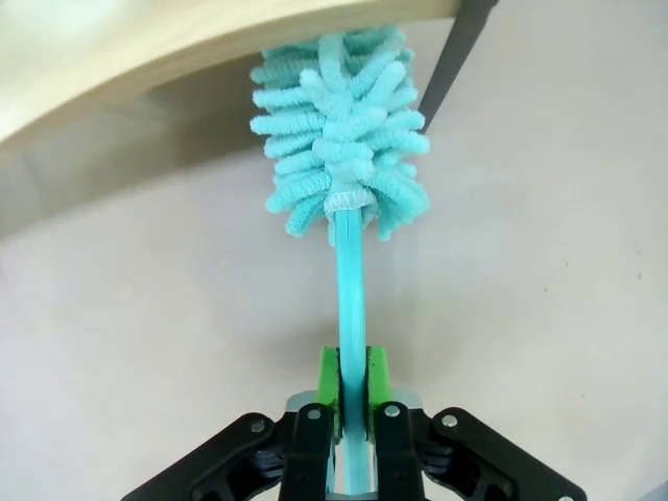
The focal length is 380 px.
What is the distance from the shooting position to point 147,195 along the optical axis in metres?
0.26

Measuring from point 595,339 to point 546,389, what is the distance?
57 millimetres

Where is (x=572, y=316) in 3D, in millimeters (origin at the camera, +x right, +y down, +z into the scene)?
(183, 44, 245)

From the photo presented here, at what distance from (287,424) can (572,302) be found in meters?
0.24

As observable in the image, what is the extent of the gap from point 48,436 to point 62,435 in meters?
0.03

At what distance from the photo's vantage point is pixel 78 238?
260 mm

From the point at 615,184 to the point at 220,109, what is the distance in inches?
12.28

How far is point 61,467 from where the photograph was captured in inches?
10.83

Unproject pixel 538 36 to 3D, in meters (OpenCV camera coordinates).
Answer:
(0.166, -0.181, 0.234)

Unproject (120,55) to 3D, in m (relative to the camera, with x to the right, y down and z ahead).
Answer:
(-0.064, -0.062, 0.089)

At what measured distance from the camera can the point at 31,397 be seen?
27.2 cm

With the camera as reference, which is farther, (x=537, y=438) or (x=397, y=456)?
(x=537, y=438)

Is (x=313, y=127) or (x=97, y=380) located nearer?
(x=313, y=127)

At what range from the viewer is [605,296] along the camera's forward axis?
242 millimetres

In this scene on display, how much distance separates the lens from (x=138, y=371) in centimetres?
26.3

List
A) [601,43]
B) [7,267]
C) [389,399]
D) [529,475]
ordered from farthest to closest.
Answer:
[7,267] → [601,43] → [389,399] → [529,475]

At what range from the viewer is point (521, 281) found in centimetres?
24.5

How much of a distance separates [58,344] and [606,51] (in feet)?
1.81

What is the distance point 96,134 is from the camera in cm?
25.5

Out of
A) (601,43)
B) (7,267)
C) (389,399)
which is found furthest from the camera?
(7,267)

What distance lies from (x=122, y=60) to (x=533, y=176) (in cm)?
25.8

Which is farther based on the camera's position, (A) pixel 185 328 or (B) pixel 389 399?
(A) pixel 185 328

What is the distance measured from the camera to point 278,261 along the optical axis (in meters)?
0.25
